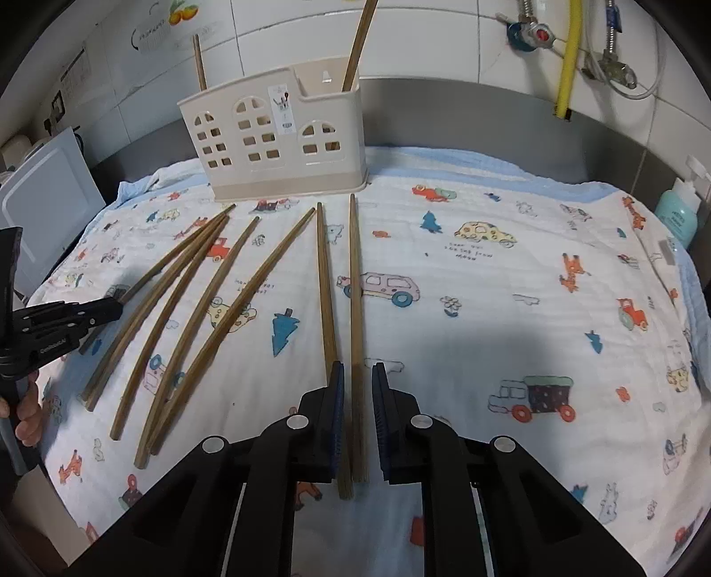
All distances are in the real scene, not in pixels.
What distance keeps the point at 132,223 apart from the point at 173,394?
35.2 cm

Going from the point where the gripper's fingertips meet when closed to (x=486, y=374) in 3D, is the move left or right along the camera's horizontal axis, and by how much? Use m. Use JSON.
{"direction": "right", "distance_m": 0.072}

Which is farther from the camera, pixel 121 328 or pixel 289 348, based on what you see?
pixel 121 328

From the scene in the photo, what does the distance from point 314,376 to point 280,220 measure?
0.529 ft

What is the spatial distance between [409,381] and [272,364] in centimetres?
7.8

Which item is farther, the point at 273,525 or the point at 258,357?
the point at 258,357

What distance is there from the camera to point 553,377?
4.96 inches

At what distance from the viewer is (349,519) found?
0.10m

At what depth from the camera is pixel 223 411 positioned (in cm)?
13.4

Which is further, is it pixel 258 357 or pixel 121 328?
pixel 121 328

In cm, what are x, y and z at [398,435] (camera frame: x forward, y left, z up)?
(7.4, -1.3, -4.0)

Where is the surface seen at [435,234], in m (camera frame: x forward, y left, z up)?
(0.212, -0.066, 0.055)

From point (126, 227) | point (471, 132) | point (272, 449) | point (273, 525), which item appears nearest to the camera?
point (273, 525)

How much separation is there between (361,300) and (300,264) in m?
0.06

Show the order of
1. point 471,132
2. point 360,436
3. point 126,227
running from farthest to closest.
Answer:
point 126,227 > point 471,132 > point 360,436

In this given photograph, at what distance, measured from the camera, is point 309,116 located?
0.20 m

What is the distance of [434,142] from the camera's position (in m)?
0.31

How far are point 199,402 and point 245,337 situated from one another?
52 millimetres

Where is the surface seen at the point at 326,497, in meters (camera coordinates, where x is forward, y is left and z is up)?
(0.104, 0.013, -0.092)

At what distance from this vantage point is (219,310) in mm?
182

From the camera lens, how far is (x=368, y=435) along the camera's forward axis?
122mm

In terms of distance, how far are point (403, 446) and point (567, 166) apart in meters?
0.43

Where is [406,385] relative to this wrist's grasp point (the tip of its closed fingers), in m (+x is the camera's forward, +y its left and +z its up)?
(0.009, -0.026, -0.007)

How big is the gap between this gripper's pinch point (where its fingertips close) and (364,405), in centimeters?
1.7

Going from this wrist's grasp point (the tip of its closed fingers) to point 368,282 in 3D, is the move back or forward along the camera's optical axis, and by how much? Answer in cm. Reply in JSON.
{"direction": "forward", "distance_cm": 5.7}

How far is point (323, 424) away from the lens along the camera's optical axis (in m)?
0.08

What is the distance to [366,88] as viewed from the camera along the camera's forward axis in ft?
0.88
